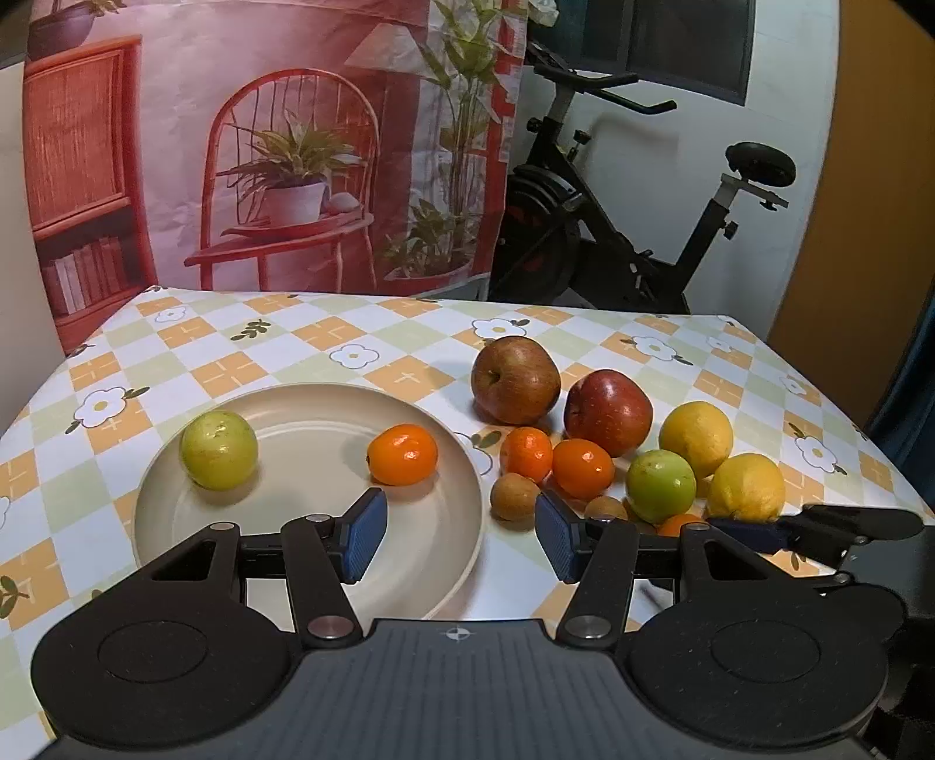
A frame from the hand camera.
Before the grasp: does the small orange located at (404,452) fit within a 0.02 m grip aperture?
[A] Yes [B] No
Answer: B
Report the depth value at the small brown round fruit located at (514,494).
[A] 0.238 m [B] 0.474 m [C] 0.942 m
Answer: A
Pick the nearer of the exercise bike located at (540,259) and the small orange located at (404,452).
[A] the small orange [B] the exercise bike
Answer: A
